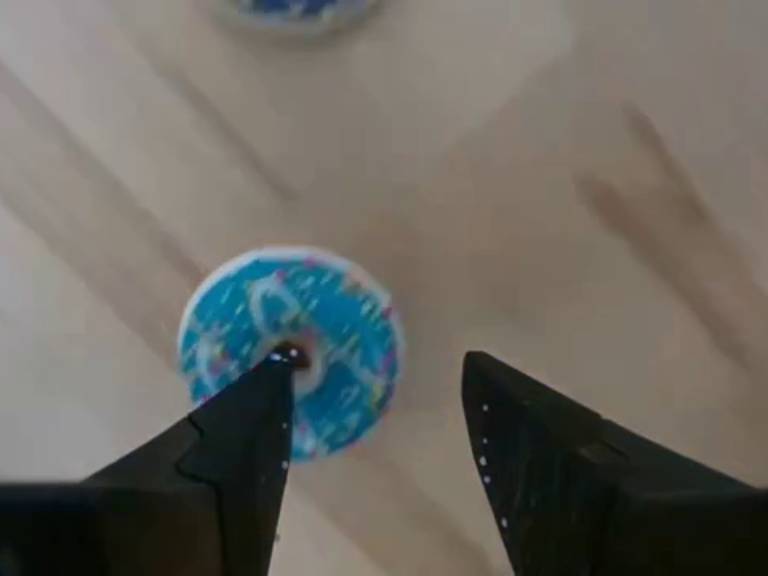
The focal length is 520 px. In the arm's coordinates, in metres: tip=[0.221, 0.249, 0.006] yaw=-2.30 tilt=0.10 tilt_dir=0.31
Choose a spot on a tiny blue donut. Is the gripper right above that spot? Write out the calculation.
Tiny blue donut: at (344, 396)
Going straight down, the gripper lands at: (388, 375)
Gap right in the image ≈ -0.009 m
Gap up in the image ≈ -0.002 m
Image right, in the arm's axes = (cos(yaw), sin(yaw)) = (cos(-2.30), sin(-2.30)) = (-0.666, -0.746)
Image up, in the arm's axes = (-sin(yaw), cos(yaw)) = (0.746, -0.666)
Move = gap right × image right + gap up × image up = -0.009 × (-0.666, -0.746) + (-0.002) × (0.746, -0.666) = (0.005, 0.008) m
Goal = tip + move = (0.221, 0.249) + (0.005, 0.008) = (0.226, 0.257) m
Length of the move = √(0.005² + 0.008²) = 0.009 m
Lined up (within 0.02 m)? 0.009 < 0.02, so yes
